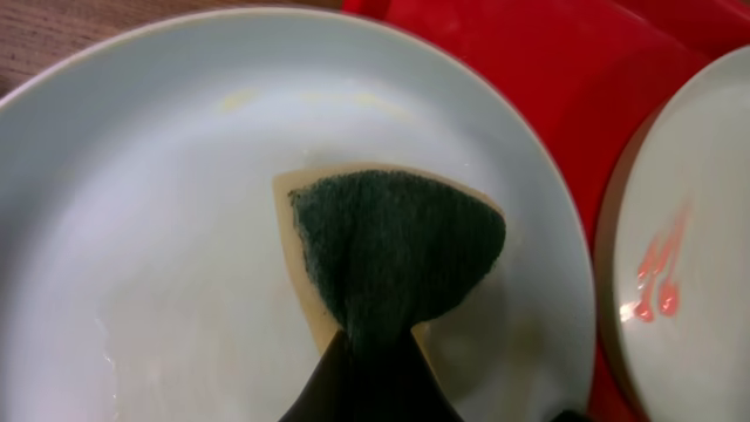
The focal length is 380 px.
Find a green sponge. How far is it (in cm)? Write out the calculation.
Location: (402, 236)
Edge pixels: (316, 284), (468, 195)
Apparent size = √((468 - 316)² + (284 - 195)²) = 176 px
Physical size ≈ 5.1 cm
Distance = focal length · physical size / apparent size = 380 · 5.1 / 176 = 11.0 cm
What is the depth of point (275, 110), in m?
0.124
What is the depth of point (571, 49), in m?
0.153
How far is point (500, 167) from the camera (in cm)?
13.2
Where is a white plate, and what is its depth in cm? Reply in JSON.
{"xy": [227, 97], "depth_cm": 12.0}
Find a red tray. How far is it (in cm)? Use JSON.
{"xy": [584, 65], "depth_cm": 15.4}
